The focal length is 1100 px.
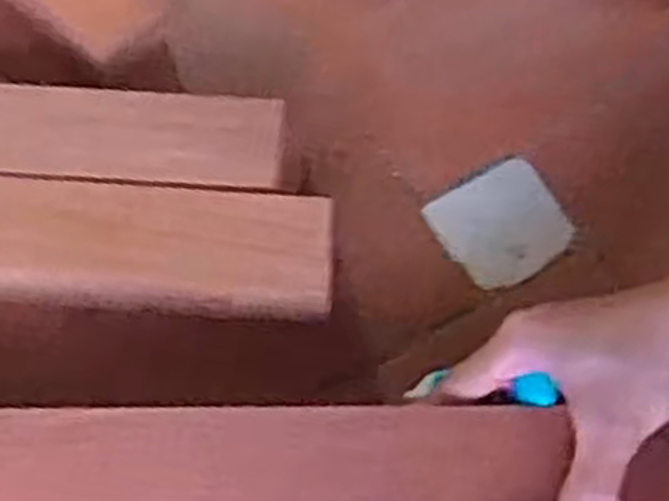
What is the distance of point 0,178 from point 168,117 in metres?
0.098

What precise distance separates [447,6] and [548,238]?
0.565 ft

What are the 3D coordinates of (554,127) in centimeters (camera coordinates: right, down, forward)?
(13.6, -7.6, 68.7)

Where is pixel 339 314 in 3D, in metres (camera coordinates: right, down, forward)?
(0.003, 0.037, 0.635)

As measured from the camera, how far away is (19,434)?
532 mm

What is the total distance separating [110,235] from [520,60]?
288 millimetres

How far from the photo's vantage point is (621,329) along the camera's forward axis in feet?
1.653

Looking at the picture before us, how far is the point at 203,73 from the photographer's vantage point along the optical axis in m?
0.677

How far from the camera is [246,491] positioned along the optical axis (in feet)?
1.707

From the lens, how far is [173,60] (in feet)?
2.212

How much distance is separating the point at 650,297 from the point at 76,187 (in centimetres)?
31.0

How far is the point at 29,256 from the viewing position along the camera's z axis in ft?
1.950

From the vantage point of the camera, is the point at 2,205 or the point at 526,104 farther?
the point at 526,104

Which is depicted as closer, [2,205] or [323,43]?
[2,205]

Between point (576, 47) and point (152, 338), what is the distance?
0.328 m

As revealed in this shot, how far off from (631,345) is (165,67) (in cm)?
33.1

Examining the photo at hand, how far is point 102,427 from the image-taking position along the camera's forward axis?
0.532m

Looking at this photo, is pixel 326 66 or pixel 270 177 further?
pixel 326 66

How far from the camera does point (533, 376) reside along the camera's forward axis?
1.760ft

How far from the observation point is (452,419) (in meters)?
0.532

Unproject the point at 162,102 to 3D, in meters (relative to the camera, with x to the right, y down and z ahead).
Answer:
(-0.097, -0.083, 0.625)
